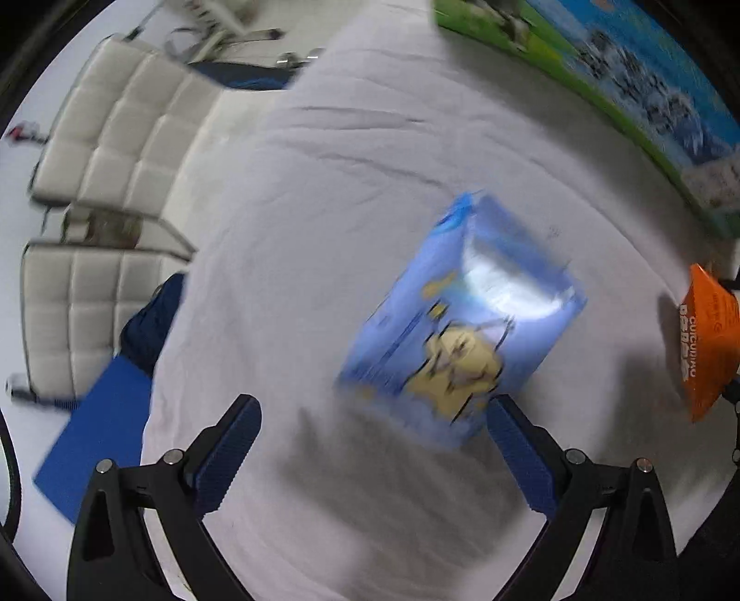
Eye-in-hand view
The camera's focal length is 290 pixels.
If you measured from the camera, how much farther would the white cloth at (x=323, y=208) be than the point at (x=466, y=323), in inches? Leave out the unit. 1.5
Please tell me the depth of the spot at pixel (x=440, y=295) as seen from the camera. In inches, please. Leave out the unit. 3.9
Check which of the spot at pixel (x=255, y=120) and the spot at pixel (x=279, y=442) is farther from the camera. spot at pixel (x=255, y=120)
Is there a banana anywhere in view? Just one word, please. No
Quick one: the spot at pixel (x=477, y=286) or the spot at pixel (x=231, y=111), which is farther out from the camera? spot at pixel (x=231, y=111)
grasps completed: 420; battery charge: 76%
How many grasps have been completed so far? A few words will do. 420 grasps
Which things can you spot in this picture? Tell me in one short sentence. I can see a blue packet with a cartoon figure, an orange packet, a colorful box, a white cloth, pale chairs and two gripper fingers.
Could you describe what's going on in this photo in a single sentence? A gripper is held over a white-covered table where a shiny blue packet with a yellow cartoon character lies, with an orange packet and a colorful box off to the right and pale padded chairs to the left.
